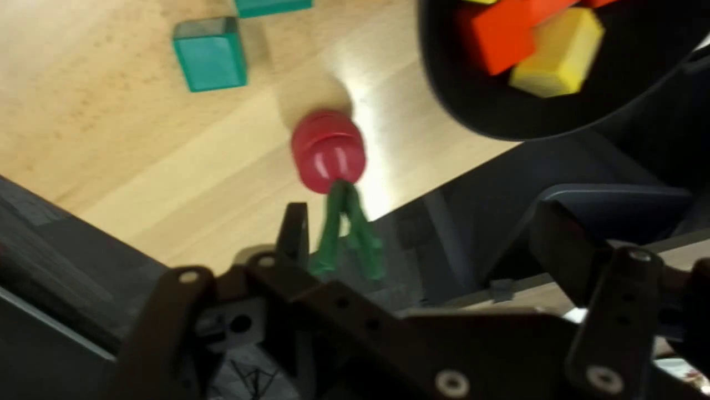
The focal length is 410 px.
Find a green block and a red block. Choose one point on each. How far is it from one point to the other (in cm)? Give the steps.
Green block: at (206, 38), depth ≈ 21.9 cm
Red block: at (494, 25), depth ≈ 22.0 cm
Offset in the image plane ≈ 15.6 cm
Depth offset = 22.0 - 21.9 = 0.1 cm
Straight-line distance = √(offset in the image plane² + depth offset²) = √(15.6² + 0.1²) = 15.6 cm
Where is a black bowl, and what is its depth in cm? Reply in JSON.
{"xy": [657, 28], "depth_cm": 23.8}
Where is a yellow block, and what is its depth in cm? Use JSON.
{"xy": [551, 73], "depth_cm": 23.0}
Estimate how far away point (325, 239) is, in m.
0.225
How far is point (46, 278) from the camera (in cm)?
166.8
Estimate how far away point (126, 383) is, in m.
0.071
